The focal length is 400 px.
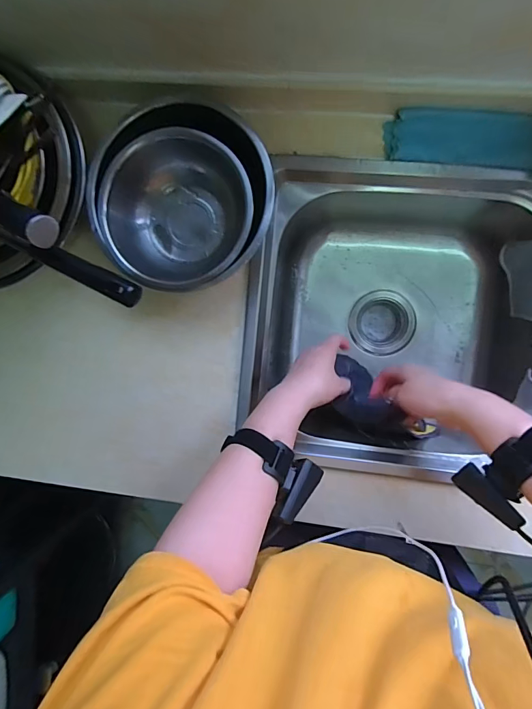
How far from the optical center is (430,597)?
14.26 inches

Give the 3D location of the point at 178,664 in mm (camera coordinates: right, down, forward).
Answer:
(-54, 190, 246)

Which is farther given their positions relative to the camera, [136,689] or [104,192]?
[104,192]

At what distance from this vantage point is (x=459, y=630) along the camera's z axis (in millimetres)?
212

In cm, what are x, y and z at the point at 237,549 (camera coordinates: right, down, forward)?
(-2.5, 17.0, 34.8)

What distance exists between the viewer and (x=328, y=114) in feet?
1.674

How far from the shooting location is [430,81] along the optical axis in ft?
1.721

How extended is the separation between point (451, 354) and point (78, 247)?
0.603 m

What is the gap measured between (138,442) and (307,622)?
35.2 cm

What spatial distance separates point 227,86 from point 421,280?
0.415 m

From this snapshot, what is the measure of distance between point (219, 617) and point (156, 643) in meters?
0.049

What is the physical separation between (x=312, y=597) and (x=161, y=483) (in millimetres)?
294

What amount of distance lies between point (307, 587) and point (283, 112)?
1.766 feet

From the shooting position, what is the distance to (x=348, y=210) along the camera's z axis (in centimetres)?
66.0

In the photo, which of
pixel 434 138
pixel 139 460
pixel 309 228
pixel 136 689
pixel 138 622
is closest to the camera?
pixel 136 689

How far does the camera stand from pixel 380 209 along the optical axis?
2.156 feet

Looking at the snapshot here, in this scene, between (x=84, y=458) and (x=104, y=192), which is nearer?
(x=104, y=192)

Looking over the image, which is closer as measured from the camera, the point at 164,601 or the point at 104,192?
the point at 164,601

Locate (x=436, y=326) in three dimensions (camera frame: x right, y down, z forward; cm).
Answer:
(29.0, -4.8, 68.4)

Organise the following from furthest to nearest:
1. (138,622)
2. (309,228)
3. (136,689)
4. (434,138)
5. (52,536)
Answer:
(52,536) > (309,228) > (434,138) > (138,622) > (136,689)

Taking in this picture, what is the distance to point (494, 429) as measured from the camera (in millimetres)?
395

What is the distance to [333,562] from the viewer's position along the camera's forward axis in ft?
1.314

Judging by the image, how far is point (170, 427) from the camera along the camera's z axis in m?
0.560
